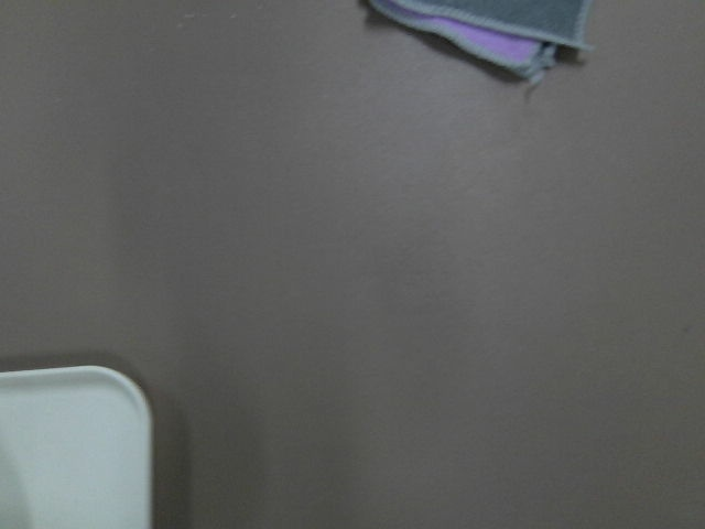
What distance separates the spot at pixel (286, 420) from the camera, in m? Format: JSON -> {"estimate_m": 0.277}
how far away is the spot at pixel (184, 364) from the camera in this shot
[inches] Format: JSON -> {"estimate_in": 11.2}
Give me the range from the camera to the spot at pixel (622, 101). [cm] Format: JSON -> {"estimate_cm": 29.8}
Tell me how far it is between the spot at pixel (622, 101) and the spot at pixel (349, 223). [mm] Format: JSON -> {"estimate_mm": 175}
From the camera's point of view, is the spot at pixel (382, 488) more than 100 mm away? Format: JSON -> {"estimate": true}
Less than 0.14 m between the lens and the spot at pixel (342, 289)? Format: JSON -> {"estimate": false}
